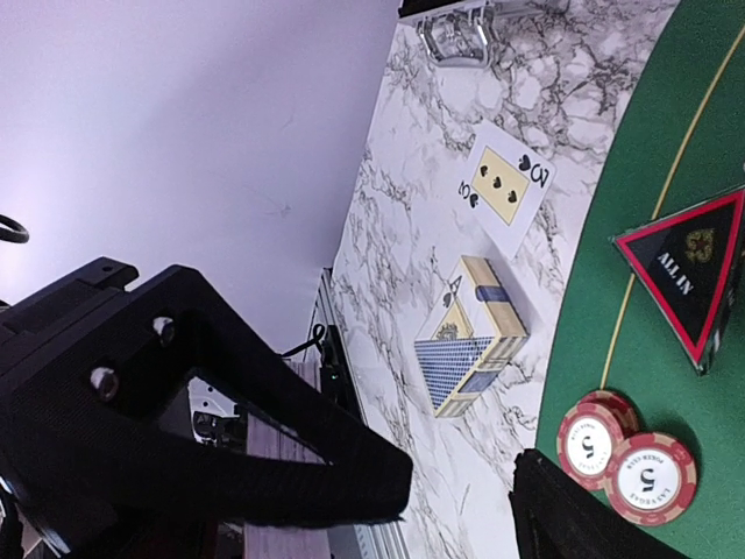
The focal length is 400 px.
If someone said the card located at <505, 181> is to the right of the dark triangular marker located at <683, 255> in this photo, would they be wrong?
a) yes b) no
a
Which of the gripper's sides, left or right, faces away from the card located at <505, 181> from the wrist camera's view?
a) left b) right
a
Would you need to subtract from the dark triangular marker located at <683, 255>'s x-coordinate to reach the centre's x?
a) no b) yes
b
